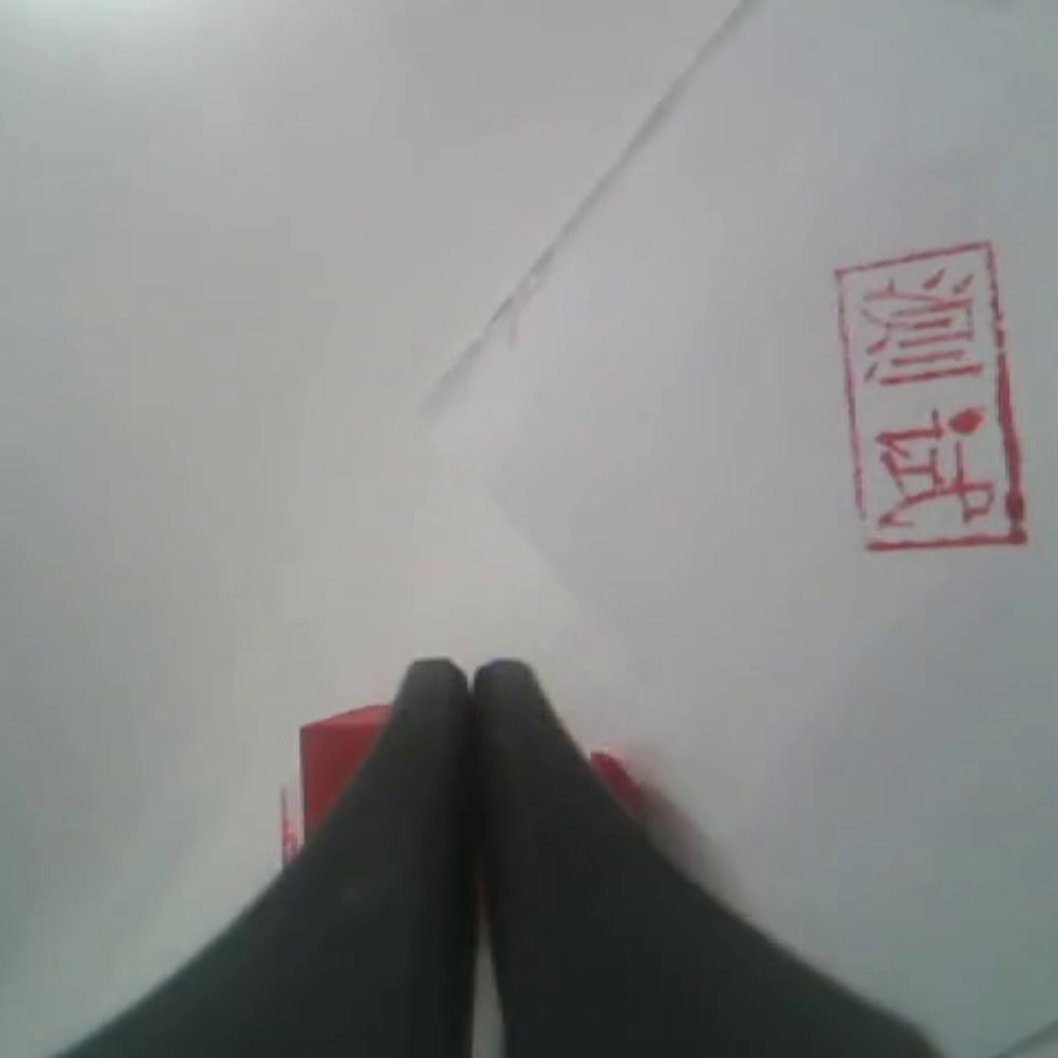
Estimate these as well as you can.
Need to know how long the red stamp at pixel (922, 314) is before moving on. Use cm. Approximately 4.1 centimetres.
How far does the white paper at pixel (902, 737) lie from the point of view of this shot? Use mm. Maybe 149 millimetres.
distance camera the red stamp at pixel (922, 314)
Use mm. Depth: 153 millimetres.
